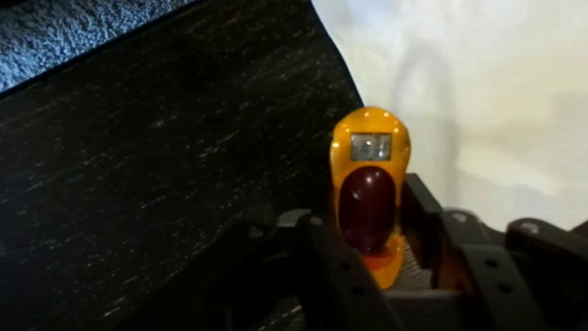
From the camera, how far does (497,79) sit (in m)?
0.199

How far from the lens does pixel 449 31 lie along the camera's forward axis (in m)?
0.192

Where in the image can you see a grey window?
(370,147)

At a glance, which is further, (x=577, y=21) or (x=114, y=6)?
(x=114, y=6)

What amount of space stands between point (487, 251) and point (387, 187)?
5.3 cm

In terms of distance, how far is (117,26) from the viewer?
57.0cm

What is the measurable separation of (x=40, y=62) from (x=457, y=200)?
1.897ft

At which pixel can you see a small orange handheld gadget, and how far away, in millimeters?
[370, 191], 153 millimeters

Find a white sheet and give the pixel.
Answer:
[508,71]

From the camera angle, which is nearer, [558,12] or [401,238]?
[401,238]

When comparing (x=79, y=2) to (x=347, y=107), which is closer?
(x=347, y=107)

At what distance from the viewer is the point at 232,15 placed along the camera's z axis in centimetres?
18.1

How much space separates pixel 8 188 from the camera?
185mm

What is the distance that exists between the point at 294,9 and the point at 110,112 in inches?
3.69

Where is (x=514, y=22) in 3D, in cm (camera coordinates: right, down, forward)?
(10.3, -6.7, 19.4)

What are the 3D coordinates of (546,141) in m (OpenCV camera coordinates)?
(0.125, -0.012, 0.207)

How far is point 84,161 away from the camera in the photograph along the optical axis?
18.7 centimetres

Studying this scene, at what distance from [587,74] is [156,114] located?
0.206 meters

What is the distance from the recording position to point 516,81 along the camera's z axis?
0.655ft

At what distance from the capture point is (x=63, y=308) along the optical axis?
0.198 metres
